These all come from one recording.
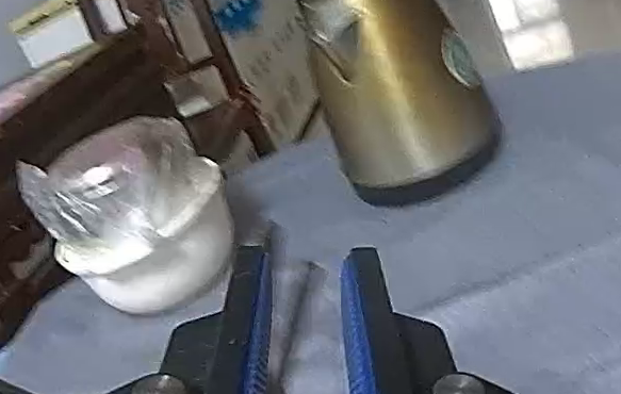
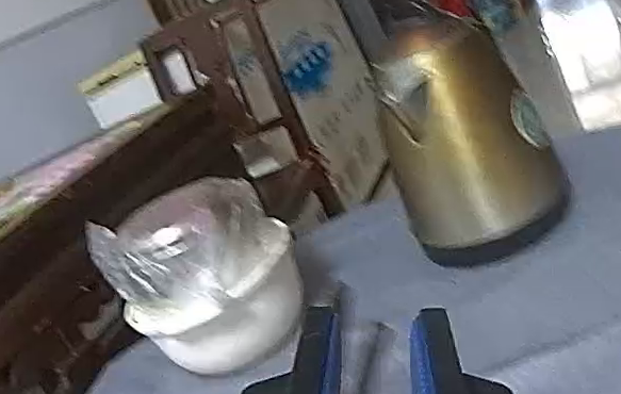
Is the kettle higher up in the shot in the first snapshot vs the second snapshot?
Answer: yes
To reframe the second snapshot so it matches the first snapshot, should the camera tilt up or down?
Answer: down
